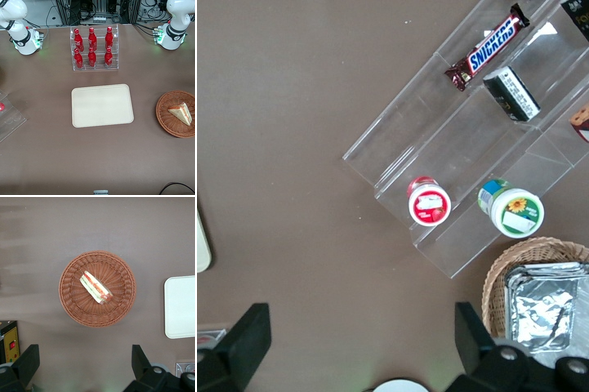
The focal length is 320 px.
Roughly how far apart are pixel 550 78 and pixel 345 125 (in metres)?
0.348

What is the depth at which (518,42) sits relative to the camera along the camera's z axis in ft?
1.611

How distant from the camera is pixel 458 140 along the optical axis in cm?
47.9

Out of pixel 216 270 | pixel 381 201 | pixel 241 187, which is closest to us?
pixel 381 201

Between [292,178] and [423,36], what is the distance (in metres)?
0.336

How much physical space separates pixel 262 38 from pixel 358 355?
0.644m

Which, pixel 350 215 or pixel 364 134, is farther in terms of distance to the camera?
pixel 350 215

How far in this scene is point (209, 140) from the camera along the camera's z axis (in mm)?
558

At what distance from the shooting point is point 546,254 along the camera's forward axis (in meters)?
0.594

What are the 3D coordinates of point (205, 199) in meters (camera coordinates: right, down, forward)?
(-0.358, 0.005, 0.584)

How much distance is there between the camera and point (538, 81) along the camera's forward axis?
51.2 centimetres

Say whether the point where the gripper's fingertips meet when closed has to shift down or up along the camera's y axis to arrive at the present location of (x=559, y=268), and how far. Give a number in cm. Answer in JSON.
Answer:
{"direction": "down", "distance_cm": 7.2}

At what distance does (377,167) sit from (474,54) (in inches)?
9.61

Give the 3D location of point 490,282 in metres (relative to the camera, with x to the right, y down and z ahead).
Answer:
(0.177, 0.157, 0.575)

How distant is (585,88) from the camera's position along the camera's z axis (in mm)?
404

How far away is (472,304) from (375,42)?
0.529 meters

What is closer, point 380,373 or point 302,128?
point 302,128

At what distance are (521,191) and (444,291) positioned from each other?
0.345 metres

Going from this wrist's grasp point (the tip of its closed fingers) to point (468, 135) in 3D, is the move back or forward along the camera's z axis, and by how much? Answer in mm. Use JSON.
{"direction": "forward", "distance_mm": 324}

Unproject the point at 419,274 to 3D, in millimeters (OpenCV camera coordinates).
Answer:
(52, 157, 627)

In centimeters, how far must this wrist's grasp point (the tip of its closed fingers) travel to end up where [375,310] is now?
52.4

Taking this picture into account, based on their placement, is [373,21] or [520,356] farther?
[373,21]

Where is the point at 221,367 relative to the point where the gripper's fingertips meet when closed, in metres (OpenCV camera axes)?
(-0.037, -0.002, -0.062)

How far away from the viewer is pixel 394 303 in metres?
0.642

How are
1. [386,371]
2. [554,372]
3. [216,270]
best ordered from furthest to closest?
[386,371] > [216,270] > [554,372]

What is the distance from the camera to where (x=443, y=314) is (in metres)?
0.649

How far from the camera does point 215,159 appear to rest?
1.857 feet
